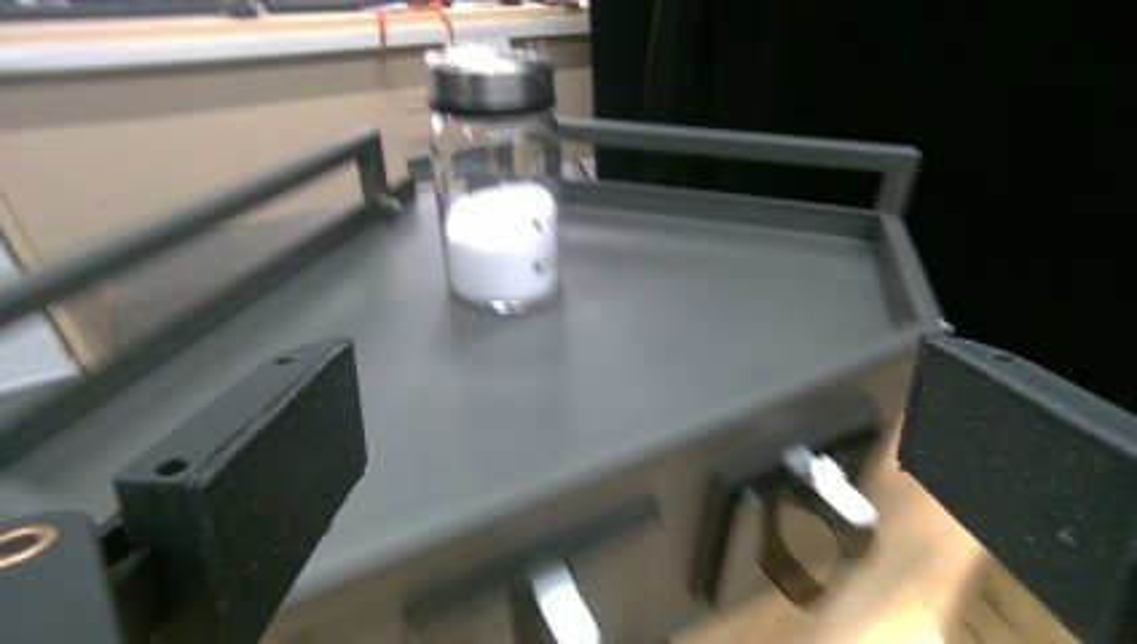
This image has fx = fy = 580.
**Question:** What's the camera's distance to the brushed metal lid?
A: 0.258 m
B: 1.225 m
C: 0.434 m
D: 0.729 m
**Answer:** A

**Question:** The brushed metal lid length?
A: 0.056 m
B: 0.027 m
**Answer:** A

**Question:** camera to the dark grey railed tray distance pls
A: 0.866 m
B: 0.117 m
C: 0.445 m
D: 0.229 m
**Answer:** D

